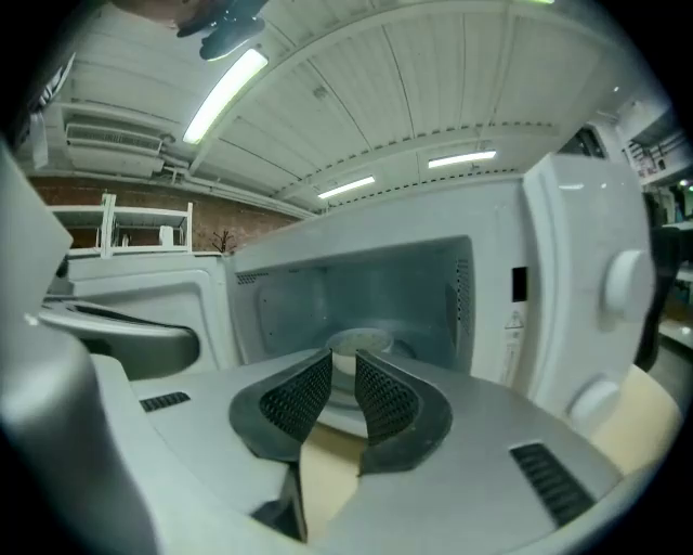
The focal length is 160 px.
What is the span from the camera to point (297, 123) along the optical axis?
1.691 m

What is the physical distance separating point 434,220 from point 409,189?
15.821 feet

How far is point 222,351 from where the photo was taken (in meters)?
0.196

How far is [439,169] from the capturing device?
122.07 inches

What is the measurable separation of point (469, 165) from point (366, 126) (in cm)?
267.7

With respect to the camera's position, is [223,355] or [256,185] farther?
[256,185]

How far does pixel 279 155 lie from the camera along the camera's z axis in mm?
2280

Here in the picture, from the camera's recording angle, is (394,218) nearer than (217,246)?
Yes

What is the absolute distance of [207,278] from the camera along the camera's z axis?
190 mm

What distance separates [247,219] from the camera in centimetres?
306.6

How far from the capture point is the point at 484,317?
0.095 metres

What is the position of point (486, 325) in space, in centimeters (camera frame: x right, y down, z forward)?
(10.3, 3.9, 9.4)

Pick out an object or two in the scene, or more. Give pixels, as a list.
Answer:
- bowl (356, 340)
- microwave (574, 250)

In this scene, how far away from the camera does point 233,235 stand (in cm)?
278.5

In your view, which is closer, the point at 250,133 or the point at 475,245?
the point at 475,245

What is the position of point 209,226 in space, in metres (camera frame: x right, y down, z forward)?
(-2.384, -0.821, 2.368)

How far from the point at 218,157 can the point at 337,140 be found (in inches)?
75.50

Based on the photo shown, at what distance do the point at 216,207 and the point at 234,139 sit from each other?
133.3 centimetres
